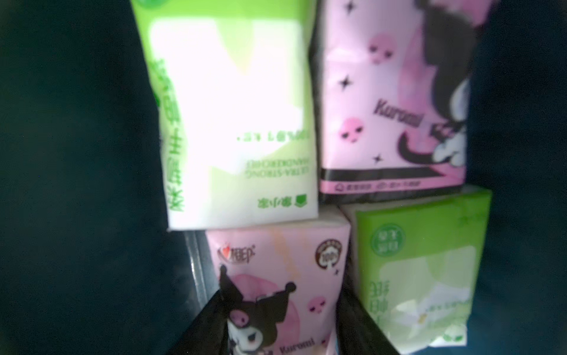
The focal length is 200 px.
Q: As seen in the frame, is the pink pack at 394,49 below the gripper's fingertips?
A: No.
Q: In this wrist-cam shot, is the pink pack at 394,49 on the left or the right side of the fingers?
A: Right.
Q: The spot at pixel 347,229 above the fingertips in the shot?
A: Yes.
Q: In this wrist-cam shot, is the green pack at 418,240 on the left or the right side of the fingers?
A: Right.
